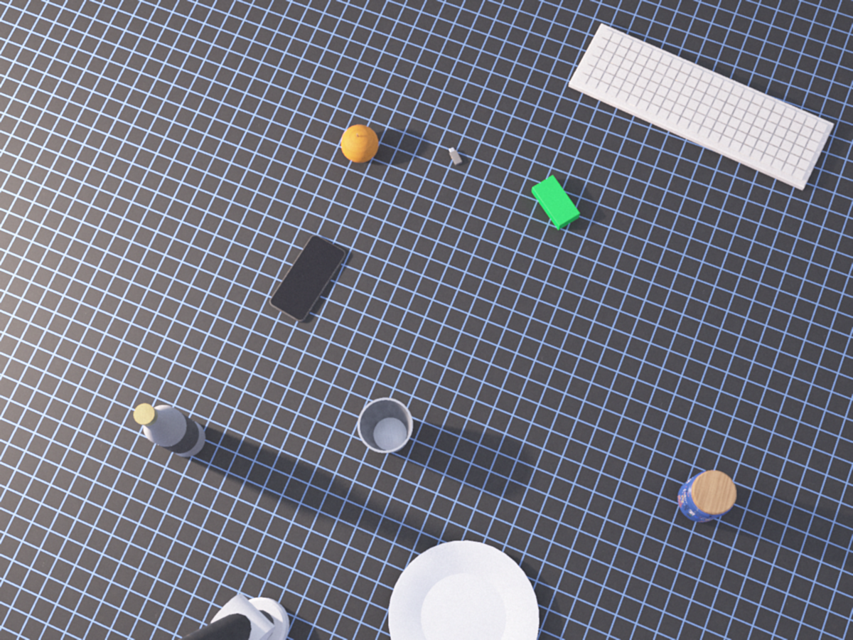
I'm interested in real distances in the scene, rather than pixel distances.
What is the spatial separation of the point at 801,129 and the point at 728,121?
12.1 centimetres

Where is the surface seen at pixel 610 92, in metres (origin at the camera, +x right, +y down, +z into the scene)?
(0.319, -0.393, 1.882)

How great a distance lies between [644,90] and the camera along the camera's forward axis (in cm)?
188.2

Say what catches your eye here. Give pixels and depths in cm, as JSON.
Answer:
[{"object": "bottle", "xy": [170, 429], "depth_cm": 162.5}, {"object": "keyboard", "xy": [702, 106], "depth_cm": 186.5}]

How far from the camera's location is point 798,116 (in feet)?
6.072

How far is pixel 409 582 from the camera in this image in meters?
1.690

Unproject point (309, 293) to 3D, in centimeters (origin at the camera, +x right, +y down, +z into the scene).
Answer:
(-19.6, -4.5, 182.7)

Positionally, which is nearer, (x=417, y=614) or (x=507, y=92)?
(x=417, y=614)

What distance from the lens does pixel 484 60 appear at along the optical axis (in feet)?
6.331

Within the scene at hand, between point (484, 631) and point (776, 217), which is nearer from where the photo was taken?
point (484, 631)

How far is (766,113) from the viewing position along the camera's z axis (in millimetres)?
1855

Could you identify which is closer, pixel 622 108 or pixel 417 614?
pixel 417 614

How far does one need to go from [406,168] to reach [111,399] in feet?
2.070

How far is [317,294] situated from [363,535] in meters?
0.404

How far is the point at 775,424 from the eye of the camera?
173.5 cm

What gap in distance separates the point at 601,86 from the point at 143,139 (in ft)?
2.652

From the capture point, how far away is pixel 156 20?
198.7cm

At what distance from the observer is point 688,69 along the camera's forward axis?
188.5 cm
